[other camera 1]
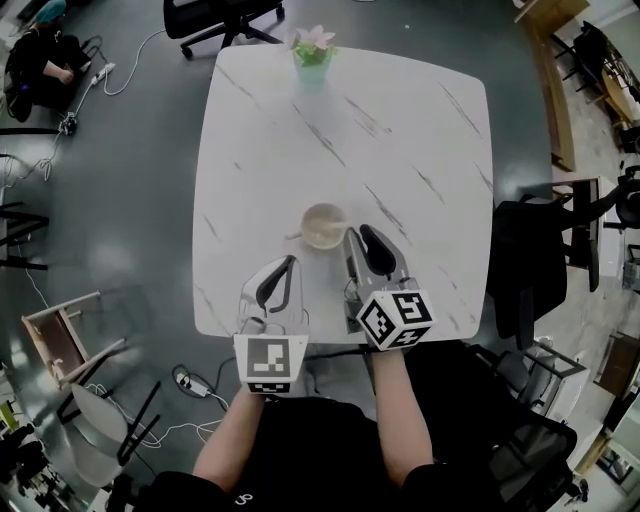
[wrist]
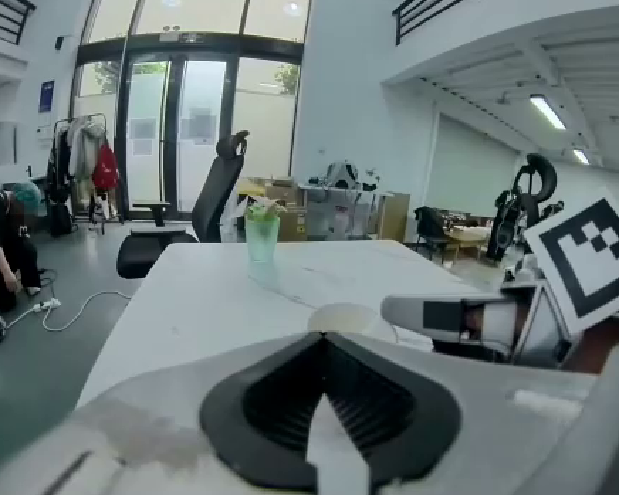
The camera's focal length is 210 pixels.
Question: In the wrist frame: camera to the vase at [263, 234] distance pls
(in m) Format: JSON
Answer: {"answer_m": 0.48}

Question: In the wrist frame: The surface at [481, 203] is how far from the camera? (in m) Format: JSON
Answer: {"answer_m": 3.80}

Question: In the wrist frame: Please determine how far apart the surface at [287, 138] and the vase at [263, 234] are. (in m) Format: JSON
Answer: {"answer_m": 2.84}

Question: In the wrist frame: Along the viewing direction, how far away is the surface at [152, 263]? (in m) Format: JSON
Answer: {"answer_m": 0.89}

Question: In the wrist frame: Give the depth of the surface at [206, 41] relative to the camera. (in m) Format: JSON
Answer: {"answer_m": 1.98}

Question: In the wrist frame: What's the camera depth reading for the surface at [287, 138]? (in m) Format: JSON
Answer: {"answer_m": 2.85}

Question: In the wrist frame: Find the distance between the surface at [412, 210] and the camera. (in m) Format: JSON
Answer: {"answer_m": 3.42}

